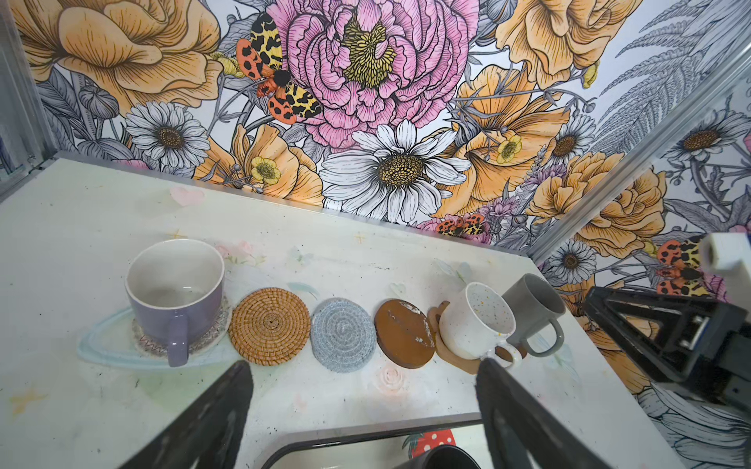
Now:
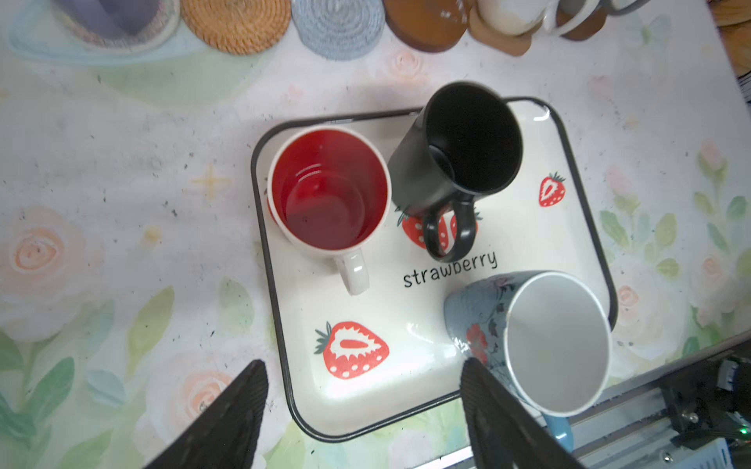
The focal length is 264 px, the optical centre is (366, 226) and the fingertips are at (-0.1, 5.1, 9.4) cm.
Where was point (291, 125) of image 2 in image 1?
[294, 448]
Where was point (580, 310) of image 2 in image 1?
out of view
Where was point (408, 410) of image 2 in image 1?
out of view
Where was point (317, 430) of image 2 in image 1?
out of view
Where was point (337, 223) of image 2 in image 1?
out of view
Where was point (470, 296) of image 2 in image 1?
out of view
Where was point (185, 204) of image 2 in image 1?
out of view
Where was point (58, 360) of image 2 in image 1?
out of view
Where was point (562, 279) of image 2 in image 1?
out of view
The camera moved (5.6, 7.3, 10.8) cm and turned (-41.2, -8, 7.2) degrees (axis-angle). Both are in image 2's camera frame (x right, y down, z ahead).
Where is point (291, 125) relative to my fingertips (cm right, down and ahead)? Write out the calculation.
In image 1: (294, 448)
Lens distortion: small, but non-square pixels can throw off triangulation
Depth ≈ 25.0 cm
Right of the camera ≈ -7.1 cm
Down from the camera ≈ -8.9 cm
From the fingertips = (right, down, depth) - fingertips = (-7.1, -8.9, 25.0) - (-0.1, 5.1, 9.4) = (-7.0, -14.0, 15.6) cm
Between the fingers? no
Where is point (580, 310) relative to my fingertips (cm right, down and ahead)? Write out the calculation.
In image 1: out of view, so can't triangulate
Depth ≈ 18.6 cm
Right of the camera ≈ 15.1 cm
Down from the camera ≈ 5.6 cm
From the fingertips = (right, down, depth) - fingertips = (15.1, 5.6, 18.6) - (-0.1, 5.1, 9.4) = (15.2, 0.5, 9.2) cm
Between the fingers? no
